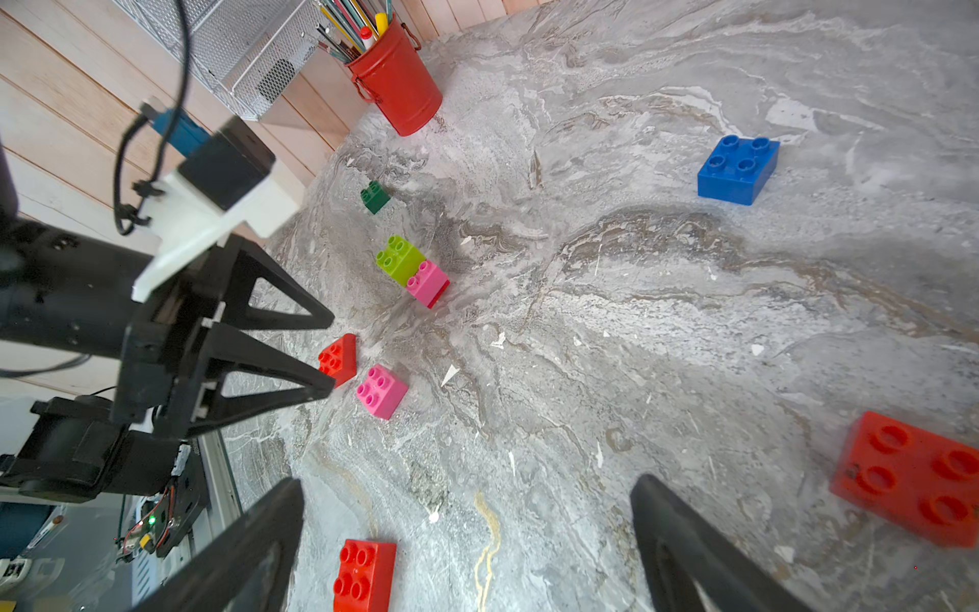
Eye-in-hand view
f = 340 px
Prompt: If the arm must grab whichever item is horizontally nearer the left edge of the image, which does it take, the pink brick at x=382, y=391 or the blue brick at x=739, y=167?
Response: the pink brick

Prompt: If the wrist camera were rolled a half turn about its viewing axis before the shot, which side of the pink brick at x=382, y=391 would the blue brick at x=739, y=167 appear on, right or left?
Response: left

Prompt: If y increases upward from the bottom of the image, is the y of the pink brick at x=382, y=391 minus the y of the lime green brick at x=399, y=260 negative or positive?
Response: negative

